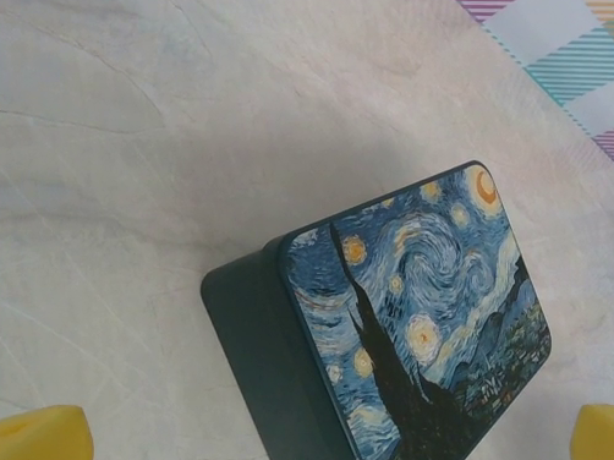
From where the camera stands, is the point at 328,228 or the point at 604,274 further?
the point at 604,274

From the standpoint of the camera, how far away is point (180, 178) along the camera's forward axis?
0.250 meters

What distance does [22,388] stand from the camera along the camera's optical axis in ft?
0.612

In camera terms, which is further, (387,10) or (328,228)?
(387,10)

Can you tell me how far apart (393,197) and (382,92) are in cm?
16.9

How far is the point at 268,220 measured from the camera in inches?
10.88

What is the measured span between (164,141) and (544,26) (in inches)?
17.99

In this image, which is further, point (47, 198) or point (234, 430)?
point (234, 430)

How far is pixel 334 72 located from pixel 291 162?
88mm

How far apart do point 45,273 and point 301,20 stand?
23.6cm

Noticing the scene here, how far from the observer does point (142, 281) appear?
0.225 m

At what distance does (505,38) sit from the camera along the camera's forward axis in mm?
535

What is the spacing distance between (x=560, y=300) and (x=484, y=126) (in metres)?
0.188

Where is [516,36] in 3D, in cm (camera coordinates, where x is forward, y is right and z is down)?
(52.9, 23.3, -21.5)

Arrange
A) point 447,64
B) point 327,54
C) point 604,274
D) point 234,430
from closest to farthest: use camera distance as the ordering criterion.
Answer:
point 234,430 → point 327,54 → point 447,64 → point 604,274

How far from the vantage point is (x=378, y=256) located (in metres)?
0.213

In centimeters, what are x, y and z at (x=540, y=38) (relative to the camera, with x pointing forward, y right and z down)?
(52.8, 25.9, -21.3)

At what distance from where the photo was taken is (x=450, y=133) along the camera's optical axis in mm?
416

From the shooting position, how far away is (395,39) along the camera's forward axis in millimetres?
400

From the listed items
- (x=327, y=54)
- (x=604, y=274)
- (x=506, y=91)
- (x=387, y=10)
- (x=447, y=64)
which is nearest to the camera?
(x=327, y=54)

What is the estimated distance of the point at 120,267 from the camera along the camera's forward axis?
0.221 metres

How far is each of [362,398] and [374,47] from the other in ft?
0.938

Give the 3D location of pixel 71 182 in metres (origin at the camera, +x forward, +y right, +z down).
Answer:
(0.218, -0.105, -0.021)
